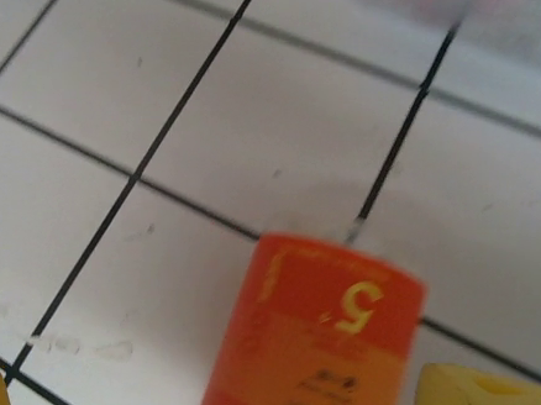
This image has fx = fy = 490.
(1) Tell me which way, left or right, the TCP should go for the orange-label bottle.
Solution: right
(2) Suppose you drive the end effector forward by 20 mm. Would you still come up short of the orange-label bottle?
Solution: Yes
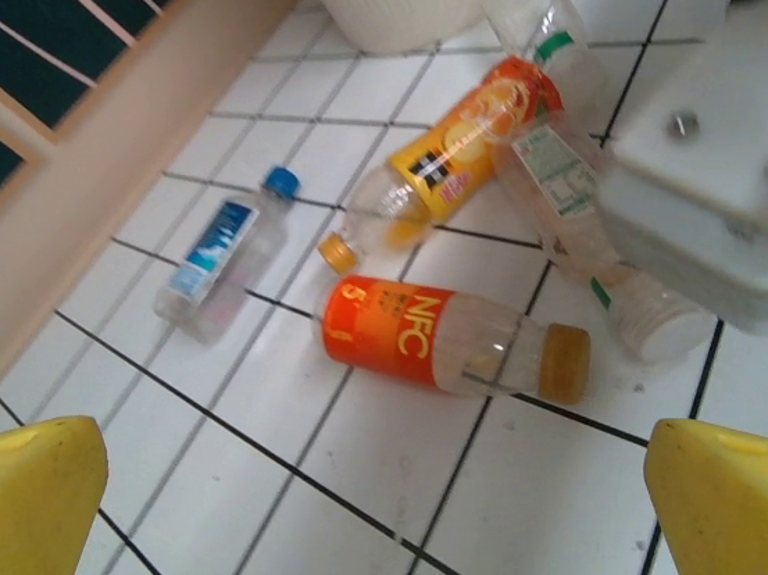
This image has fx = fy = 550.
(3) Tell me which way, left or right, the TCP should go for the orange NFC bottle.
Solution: right
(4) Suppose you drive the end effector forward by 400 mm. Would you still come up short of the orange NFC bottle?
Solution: No
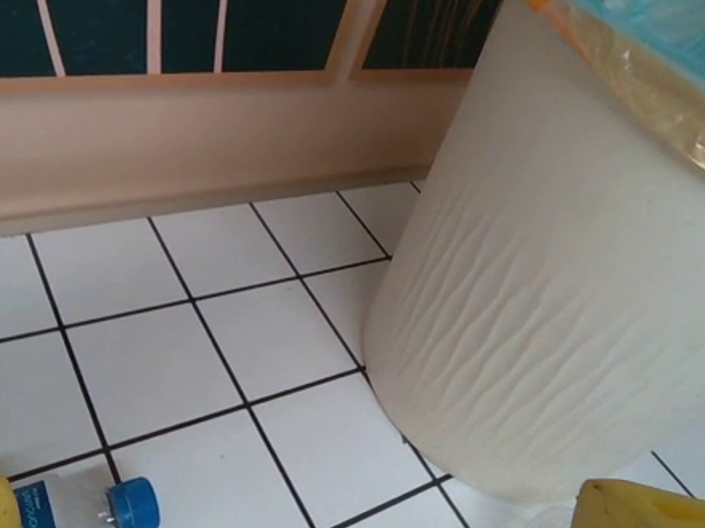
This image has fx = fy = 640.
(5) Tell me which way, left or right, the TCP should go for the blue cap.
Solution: left
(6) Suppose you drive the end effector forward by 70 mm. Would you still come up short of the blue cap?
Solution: Yes
